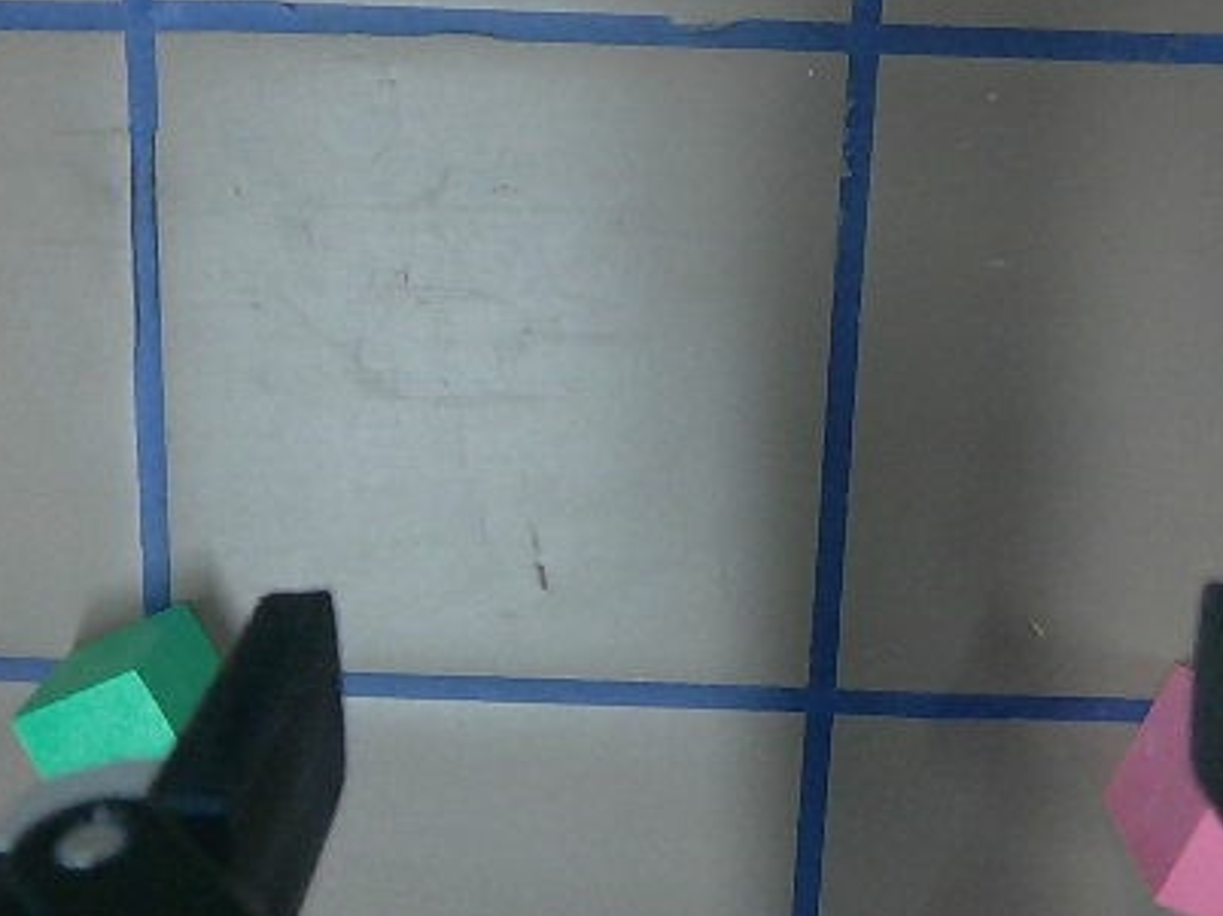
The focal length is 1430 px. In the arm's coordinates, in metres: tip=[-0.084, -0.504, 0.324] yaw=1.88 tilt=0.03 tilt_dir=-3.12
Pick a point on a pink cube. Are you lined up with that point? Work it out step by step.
Pink cube: pixel (1191, 859)
Spot straight below the gripper: (713, 210)
Gap right in the image ~ 0.152 m
Gap up in the image ~ -0.208 m
Image right, in the arm's axes = (cos(yaw), sin(yaw)) = (cos(1.88), sin(1.88)) = (-0.304, 0.953)
Image up, in the arm's axes = (-sin(yaw), cos(yaw)) = (-0.953, -0.304)
Move = gap right * image right + gap up * image up = 0.152 * (-0.304, 0.953) + (-0.208) * (-0.953, -0.304) = (0.152, 0.208) m
Goal = tip + move = (-0.084, -0.504) + (0.152, 0.208) = (0.068, -0.296) m
Distance to move = sqrt(0.152**2 + 0.208**2) = 0.258 m
Lined up (within 0.02 m)? 0.258 >= 0.02, so no
